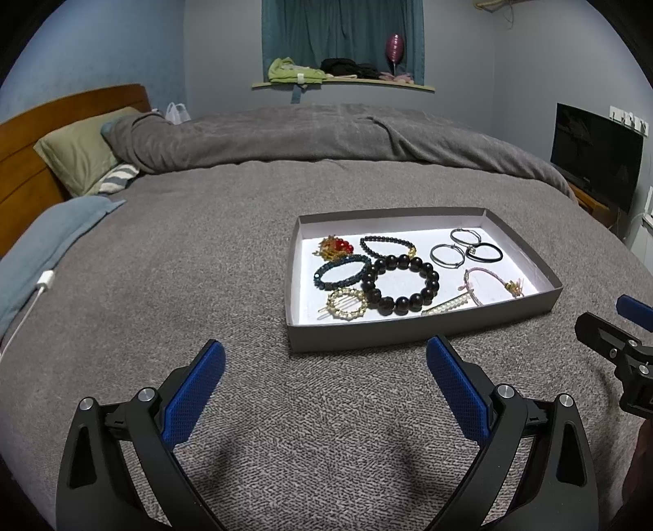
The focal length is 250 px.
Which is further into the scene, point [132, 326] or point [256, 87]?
point [256, 87]
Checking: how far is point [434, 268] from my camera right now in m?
0.275
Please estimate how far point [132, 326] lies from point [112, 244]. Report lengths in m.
0.275
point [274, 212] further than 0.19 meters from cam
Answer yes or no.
yes
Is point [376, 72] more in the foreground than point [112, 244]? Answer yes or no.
no
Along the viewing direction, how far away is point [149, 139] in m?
0.699
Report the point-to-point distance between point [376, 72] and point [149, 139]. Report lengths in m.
2.149
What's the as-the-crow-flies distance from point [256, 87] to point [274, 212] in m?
2.023
